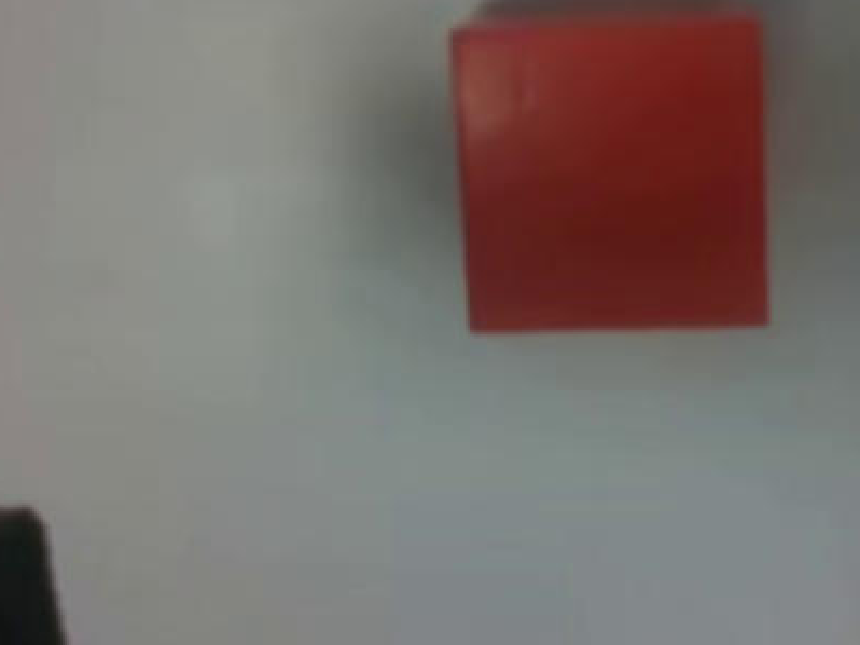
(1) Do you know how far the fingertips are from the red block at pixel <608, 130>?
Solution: about 71 millimeters
